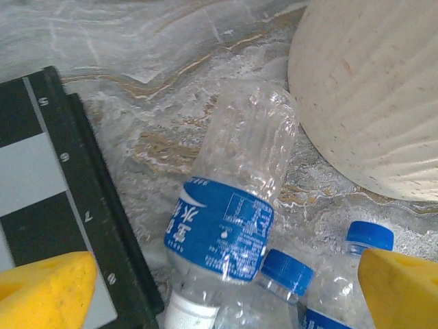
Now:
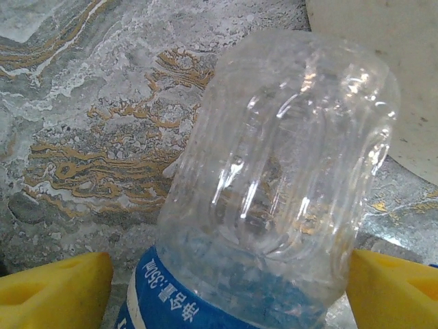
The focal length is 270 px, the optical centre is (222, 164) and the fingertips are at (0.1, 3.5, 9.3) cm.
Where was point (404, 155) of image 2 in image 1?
[335, 162]
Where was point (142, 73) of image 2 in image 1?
[201, 104]
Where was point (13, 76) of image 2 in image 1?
[138, 98]
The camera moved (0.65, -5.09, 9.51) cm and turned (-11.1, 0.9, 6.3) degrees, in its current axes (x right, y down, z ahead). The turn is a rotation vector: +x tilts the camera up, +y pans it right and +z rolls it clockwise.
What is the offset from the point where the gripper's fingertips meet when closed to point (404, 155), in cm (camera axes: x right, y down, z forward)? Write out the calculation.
In image 1: (335, 162)
Lens distortion: small
Corrected for the turn = (335, 162) rotated by (11.1, -0.9, -6.3) degrees = (329, 97)
Parallax in x = 329 − 404 = -75 px
Pixels from centre = 329 − 222 = 107 px
Depth = (focal length × move right − pixels from centre × move ahead) ÷ parallax = (270 × 0.65 − 107 × 9.51) ÷ (-75) = (175.5 − 1017.57) ÷ (-75) = -842.07 ÷ (-75) = 11.2 cm
Right of the camera ≈ 7.7 cm
Down from the camera ≈ -0.4 cm
Offset = (right, down, depth) − fingertips = (7.7, -0.4, 11.2) − (0.1, 3.5, 9.3) = (7.6, -3.9, 1.9) cm
Between the fingers? no
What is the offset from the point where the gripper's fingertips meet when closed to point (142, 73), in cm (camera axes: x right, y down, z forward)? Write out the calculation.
In image 1: (201, 104)
Lens distortion: small
Corrected for the turn = (201, 104) rotated by (11.1, -0.9, -6.3) degrees = (185, 49)
Parallax in x = 185 − 142 = 43 px
Pixels from centre = 185 − 222 = -37 px
Depth = (focal length × move right − pixels from centre × move ahead) ÷ parallax = (270 × 0.65 − (-37) × 9.51) ÷ 43 = (175.5 − (-351.87)) ÷ 43 = 527.37 ÷ 43 = 12.3 cm
Right of the camera = (x − centre x) × depth ÷ focal length = (142 − 222) × 12.3 ÷ 270 = -3.6 cm
Down from the camera = (y − centre y) × depth ÷ focal length = (73 − 164) × 12.3 ÷ 270 = -4.1 cm
Offset = (right, down, depth) − fingertips = (-3.6, -4.1, 12.3) − (0.1, 3.5, 9.3) = (-3.7, -7.6, 3.0) cm
Between the fingers? no
